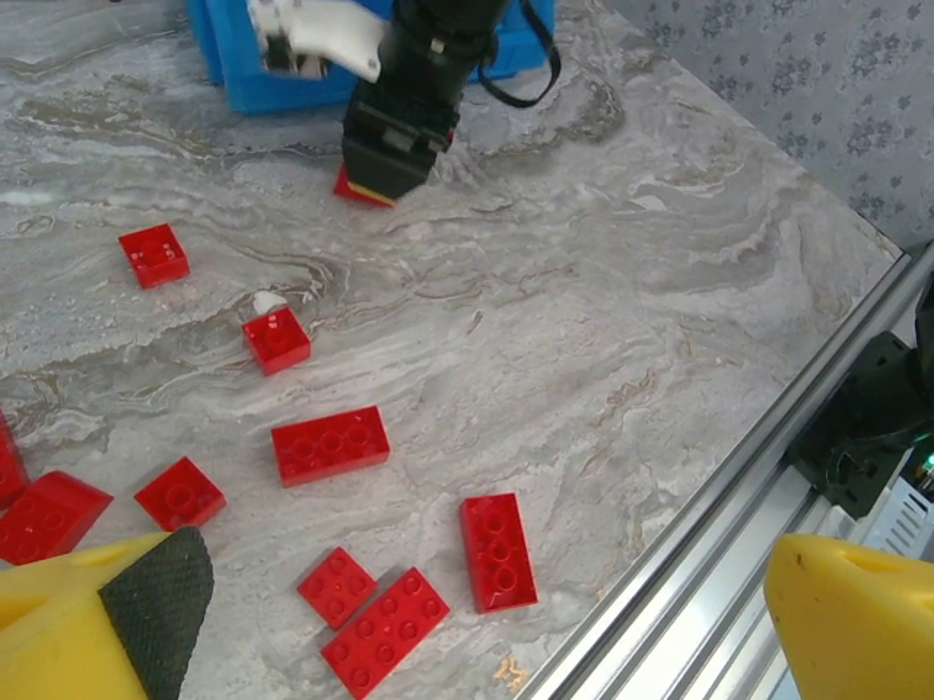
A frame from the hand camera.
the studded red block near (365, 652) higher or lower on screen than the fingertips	lower
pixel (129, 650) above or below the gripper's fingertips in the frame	below
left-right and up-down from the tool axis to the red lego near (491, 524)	right by 1 cm, then down by 17 cm
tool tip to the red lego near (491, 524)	25 cm
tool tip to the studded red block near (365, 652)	24 cm
